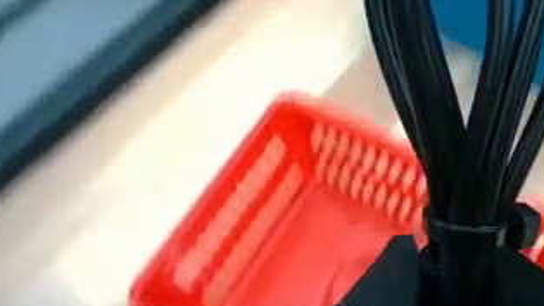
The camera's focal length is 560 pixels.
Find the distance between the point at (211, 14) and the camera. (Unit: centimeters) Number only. 36.9
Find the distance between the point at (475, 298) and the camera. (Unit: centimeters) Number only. 8.5
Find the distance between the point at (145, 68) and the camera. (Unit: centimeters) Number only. 35.6
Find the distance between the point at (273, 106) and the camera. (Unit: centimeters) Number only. 25.7
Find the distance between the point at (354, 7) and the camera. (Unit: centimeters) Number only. 35.2
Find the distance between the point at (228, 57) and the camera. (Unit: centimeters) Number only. 34.9
